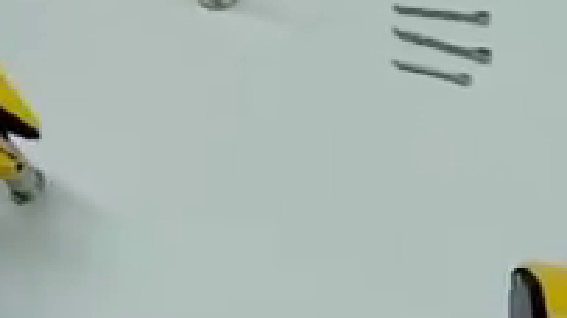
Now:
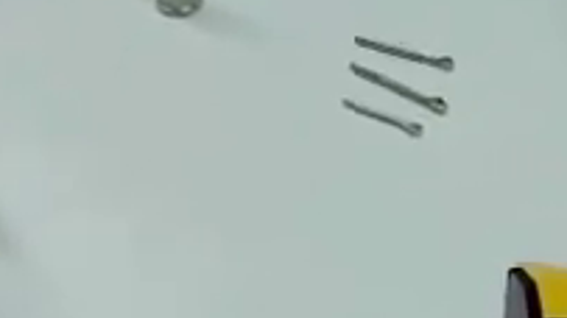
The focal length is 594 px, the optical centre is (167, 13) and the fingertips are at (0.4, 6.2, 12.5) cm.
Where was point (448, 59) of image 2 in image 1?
[483, 14]
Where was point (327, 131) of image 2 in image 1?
[377, 92]
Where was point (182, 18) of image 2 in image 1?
[223, 10]
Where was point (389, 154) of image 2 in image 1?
[434, 111]
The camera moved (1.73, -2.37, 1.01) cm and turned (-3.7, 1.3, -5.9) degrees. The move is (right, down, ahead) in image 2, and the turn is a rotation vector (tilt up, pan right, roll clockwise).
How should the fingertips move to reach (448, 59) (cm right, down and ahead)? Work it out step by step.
Same point in image 1: (483, 14)
Lens distortion: large, but it has little effect on this depth
With the camera's turn undone = (483, 14) rotated by (3.7, -1.3, 5.9) degrees = (466, 7)
Disparity in y = 7 - 59 = -52 px
Pixels from centre = 7 - 13 = -6 px
Depth = (focal length * move down - pixels from centre * move ahead) / disparity = (594 * (-2.37) - (-6) * 1.01) / (-52) = (-1407.78 - (-6.06)) / (-52) = -1401.72 / (-52) = 27.0 cm
Right of the camera ≈ 13.9 cm
Down from the camera ≈ 2.3 cm
Offset = (right, down, depth) - fingertips = (13.9, 2.3, 27.0) - (0.4, 6.2, 12.5) = (13.5, -3.9, 14.5) cm
Between the fingers? no
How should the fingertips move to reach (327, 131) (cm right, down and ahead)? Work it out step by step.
Same point in image 1: (377, 92)
Lens distortion: small
With the camera's turn undone = (377, 92) rotated by (3.7, -1.3, 5.9) degrees = (353, 73)
Disparity in y = 73 - 131 = -58 px
Pixels from centre = 73 - 13 = 60 px
Depth = (focal length * move down - pixels from centre * move ahead) / disparity = (594 * (-2.37) - 60 * 1.01) / (-58) = (-1407.78 - 60.6) / (-58) = -1468.38 / (-58) = 25.3 cm
Right of the camera ≈ 7.0 cm
Down from the camera ≈ 5.2 cm
Offset = (right, down, depth) - fingertips = (7.0, 5.2, 25.3) - (0.4, 6.2, 12.5) = (6.6, -1.0, 12.8) cm
Between the fingers? no
